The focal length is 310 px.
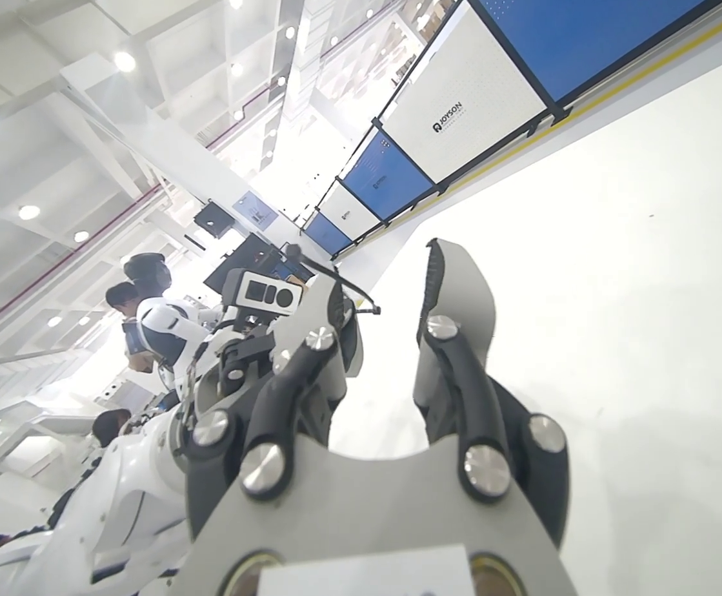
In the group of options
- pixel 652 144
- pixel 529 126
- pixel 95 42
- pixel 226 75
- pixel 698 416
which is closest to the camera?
pixel 698 416

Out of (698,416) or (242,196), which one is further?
(242,196)

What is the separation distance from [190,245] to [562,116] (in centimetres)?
614.9

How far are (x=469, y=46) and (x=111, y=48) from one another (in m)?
4.898

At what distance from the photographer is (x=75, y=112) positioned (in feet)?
13.364

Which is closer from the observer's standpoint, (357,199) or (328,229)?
(357,199)

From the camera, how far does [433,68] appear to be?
2.066m

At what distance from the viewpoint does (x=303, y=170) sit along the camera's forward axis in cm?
633.6

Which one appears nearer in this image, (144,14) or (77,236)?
(144,14)

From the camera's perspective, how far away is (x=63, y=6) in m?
3.297

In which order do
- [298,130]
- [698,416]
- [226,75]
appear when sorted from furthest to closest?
1. [298,130]
2. [226,75]
3. [698,416]

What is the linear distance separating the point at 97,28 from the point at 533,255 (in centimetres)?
595.1

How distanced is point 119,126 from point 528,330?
19.250 ft

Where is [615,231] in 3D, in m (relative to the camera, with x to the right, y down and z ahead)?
(0.238, -0.063, 0.246)

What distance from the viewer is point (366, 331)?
58.5 centimetres

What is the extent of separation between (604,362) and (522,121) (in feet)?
8.467

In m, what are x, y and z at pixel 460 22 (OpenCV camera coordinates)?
(0.678, -1.863, 1.727)

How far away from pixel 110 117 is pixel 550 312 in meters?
5.847

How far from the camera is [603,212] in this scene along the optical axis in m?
0.268

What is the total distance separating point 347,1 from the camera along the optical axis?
17.377ft

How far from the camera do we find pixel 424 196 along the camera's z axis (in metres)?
3.294

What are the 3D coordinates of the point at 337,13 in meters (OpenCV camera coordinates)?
(-0.468, -5.827, 5.397)

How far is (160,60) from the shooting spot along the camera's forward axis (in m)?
4.414
